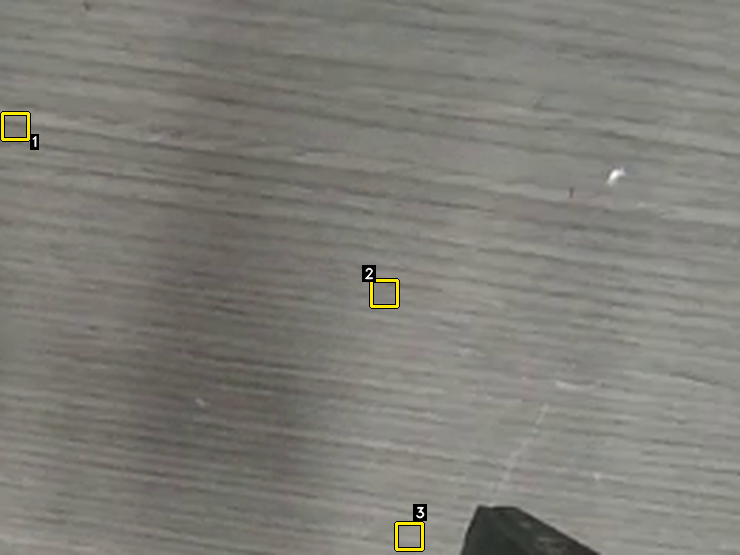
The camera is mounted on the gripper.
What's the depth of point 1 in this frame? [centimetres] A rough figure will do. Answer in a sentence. Measured from the camera, point 1 is 21 cm away.
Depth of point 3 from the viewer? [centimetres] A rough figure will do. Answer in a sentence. Seen from the camera, point 3 lies at a depth of 22 cm.
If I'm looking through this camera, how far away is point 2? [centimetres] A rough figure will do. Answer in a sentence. Point 2 sits 22 cm from the camera.
